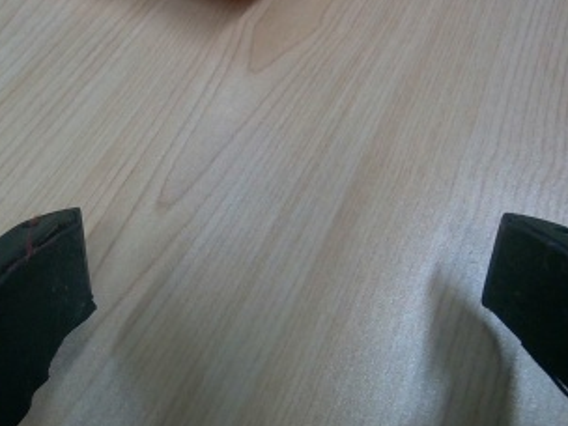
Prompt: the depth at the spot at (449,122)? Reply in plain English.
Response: The spot at (449,122) sits about 132 millimeters away.

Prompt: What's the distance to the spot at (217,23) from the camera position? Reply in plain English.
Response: That's 157 millimeters.

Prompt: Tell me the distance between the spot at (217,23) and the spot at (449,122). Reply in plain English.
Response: Roughly 94 millimeters in a straight line.

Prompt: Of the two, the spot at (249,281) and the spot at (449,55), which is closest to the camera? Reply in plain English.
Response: It's the spot at (249,281).

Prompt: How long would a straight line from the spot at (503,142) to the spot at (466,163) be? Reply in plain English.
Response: Somewhere around 14 millimeters.

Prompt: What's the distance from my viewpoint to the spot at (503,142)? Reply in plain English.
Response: Around 128 millimeters.

